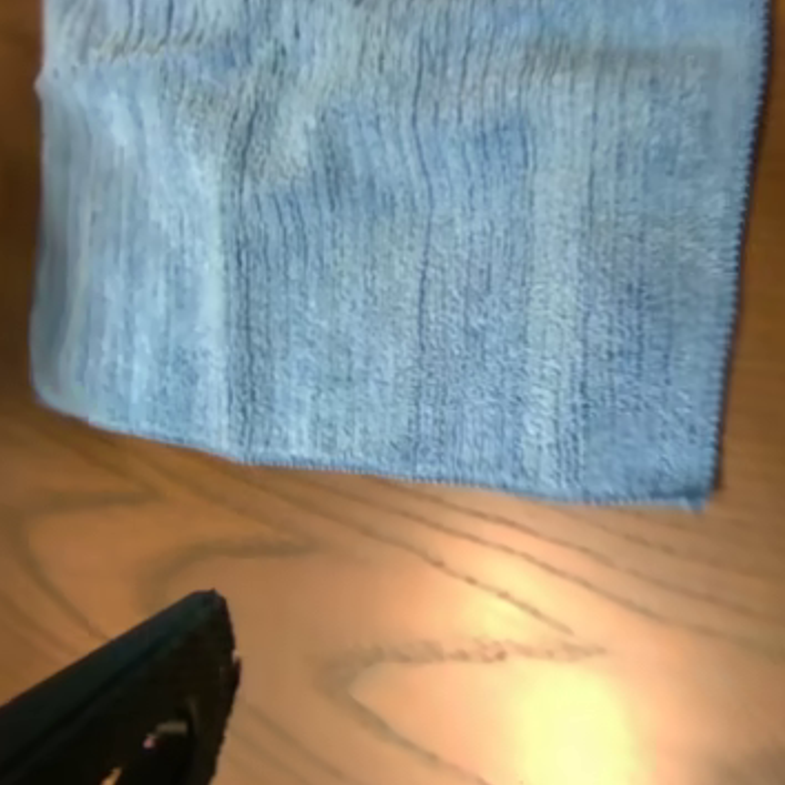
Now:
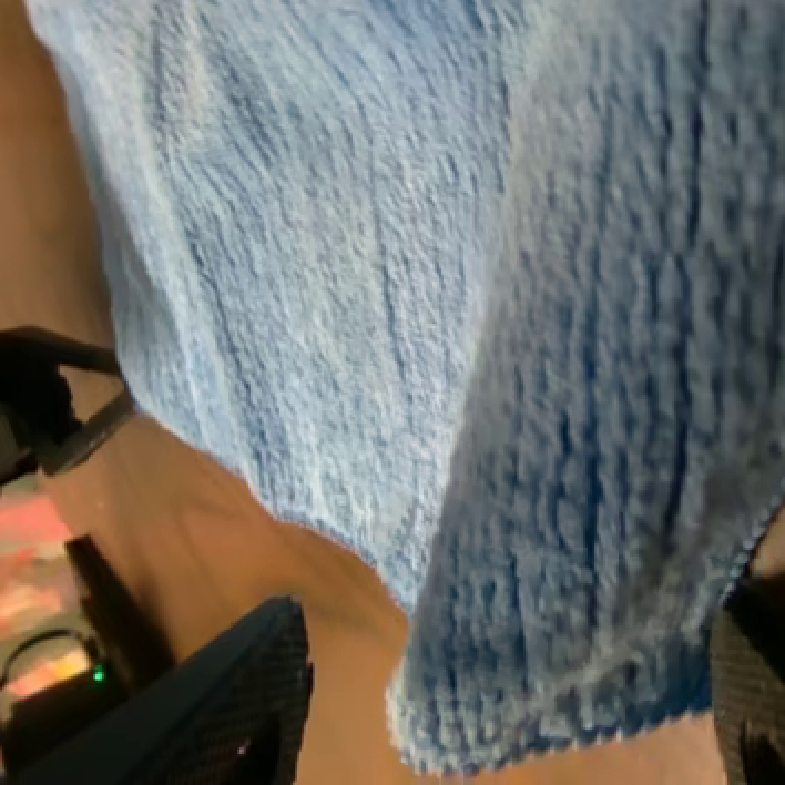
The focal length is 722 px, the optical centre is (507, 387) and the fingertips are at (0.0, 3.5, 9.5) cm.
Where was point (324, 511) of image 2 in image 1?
[305, 446]
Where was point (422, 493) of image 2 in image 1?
[425, 406]
